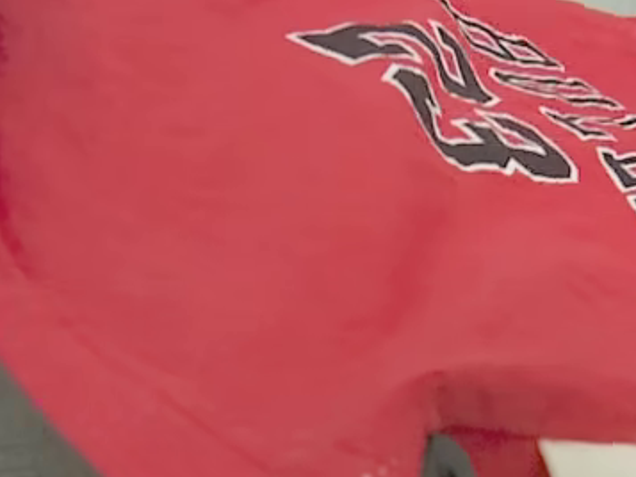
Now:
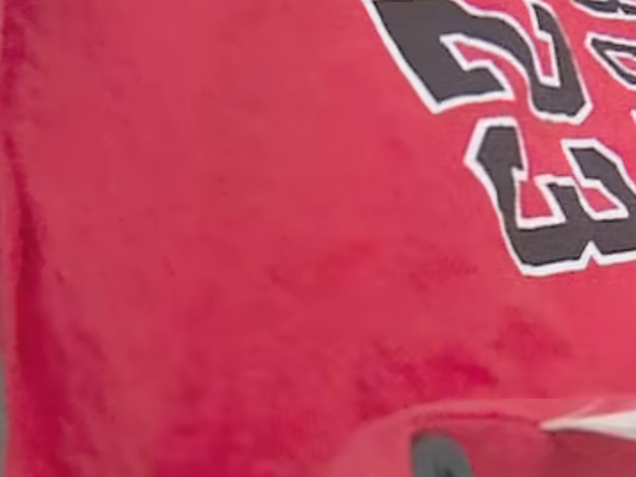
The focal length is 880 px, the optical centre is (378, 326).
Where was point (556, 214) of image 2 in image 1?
moved
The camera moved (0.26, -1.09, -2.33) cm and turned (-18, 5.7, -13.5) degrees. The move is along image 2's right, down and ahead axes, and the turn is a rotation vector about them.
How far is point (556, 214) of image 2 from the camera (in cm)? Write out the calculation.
In image 1: it moved, so can't triangulate
Depth ~ 24.1 cm
